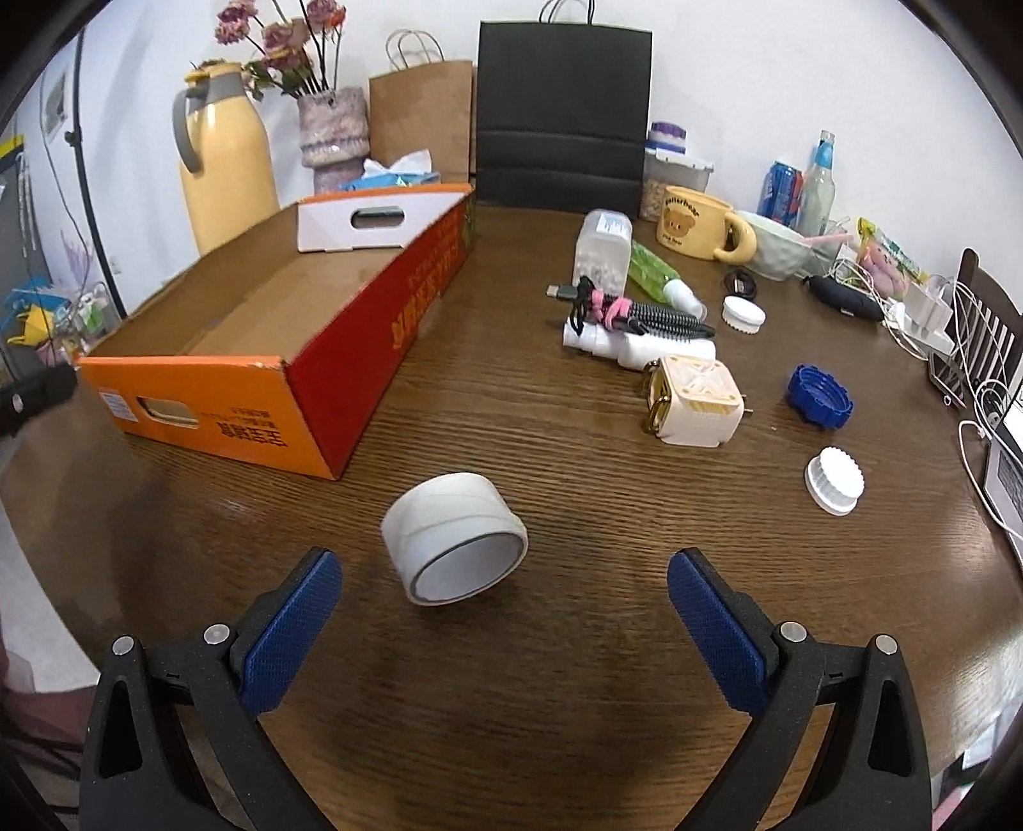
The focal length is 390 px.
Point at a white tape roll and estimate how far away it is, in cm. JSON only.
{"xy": [454, 537], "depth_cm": 10.8}
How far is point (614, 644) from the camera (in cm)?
12.5
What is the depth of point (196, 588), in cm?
12.8
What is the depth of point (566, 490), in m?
0.17
